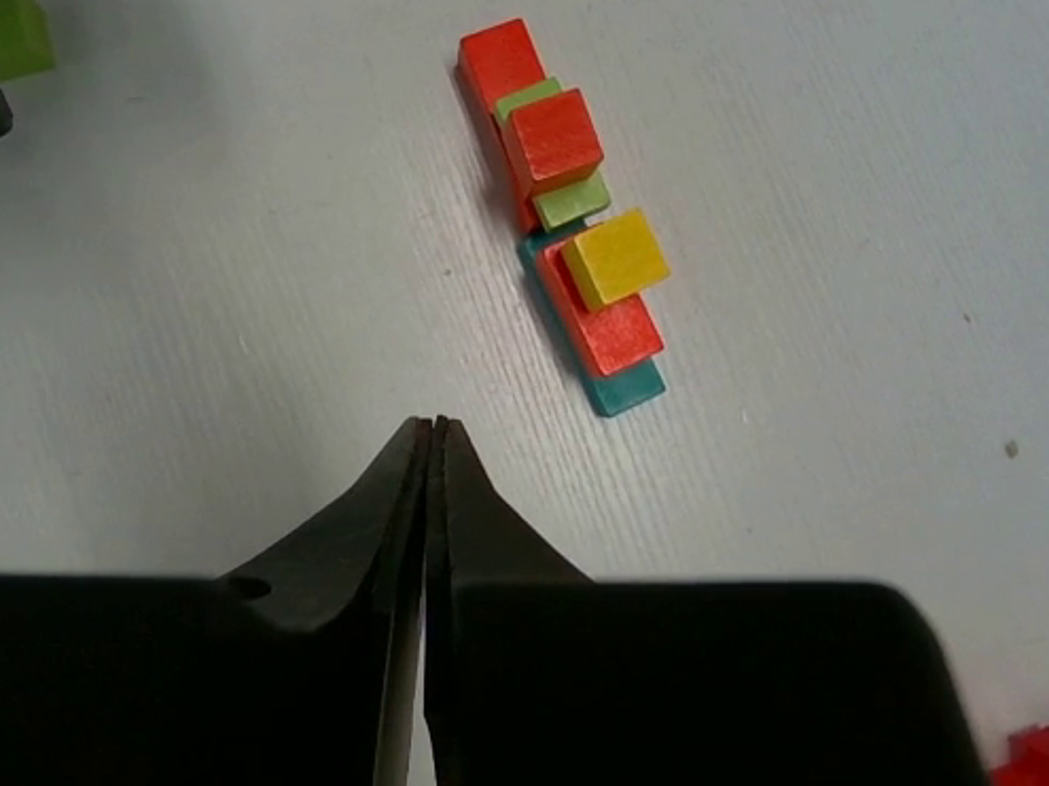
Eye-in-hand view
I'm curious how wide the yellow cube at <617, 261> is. 2.9 cm
